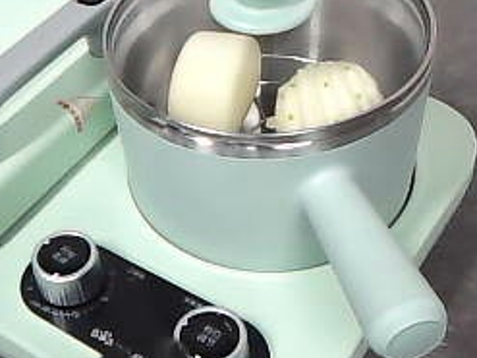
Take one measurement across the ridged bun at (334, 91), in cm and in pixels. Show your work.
Physical span: about 4.8 cm
Opposite edges: (277, 104), (375, 82)
Span in pixels = sqrt((375 - 277)^2 + (104 - 82)^2) = 100 px
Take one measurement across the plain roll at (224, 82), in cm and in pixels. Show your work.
Physical span: about 4.5 cm
Opposite edges: (170, 73), (258, 88)
Span in pixels = sqrt((258 - 170)^2 + (88 - 73)^2) = 89 px
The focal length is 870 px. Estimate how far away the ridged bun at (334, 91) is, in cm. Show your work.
Distance from the camera = focal length * physical span / span in pixels = 870 * 4.8 / 100 = 41.8 cm
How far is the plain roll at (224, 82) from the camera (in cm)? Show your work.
Distance from the camera = focal length * physical span / span in pixels = 870 * 4.5 / 89 = 44.0 cm
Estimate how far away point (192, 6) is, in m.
0.457
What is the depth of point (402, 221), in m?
0.440
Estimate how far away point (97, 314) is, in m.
0.417
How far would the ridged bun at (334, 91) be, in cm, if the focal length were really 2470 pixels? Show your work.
Distance from the camera = focal length * physical span / span in pixels = 2470 * 4.8 / 100 = 118.6 cm
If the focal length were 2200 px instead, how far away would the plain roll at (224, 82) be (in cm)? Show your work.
Distance from the camera = focal length * physical span / span in pixels = 2200 * 4.5 / 89 = 111.2 cm
